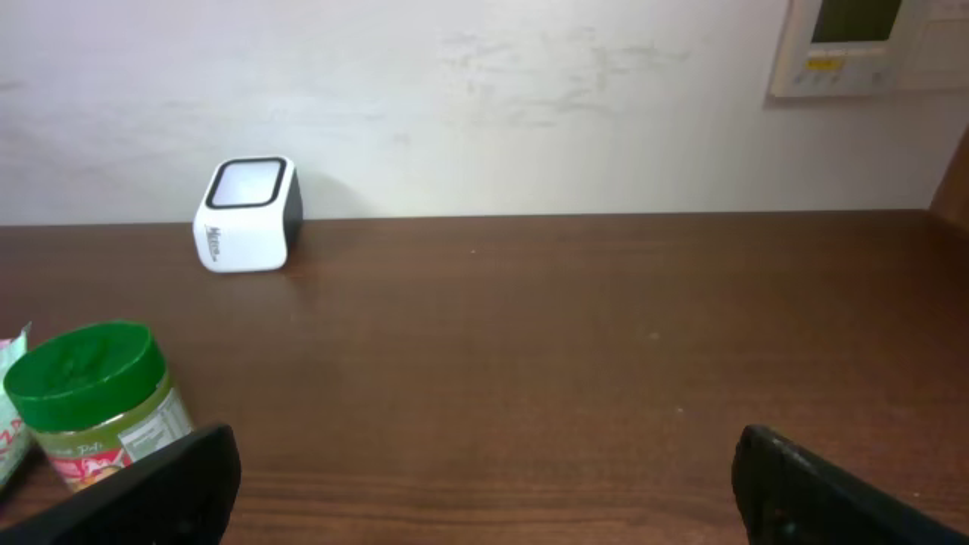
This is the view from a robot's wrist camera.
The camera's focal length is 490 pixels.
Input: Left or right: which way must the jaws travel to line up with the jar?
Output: Left.
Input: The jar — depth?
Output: Approximately 24.3 centimetres.
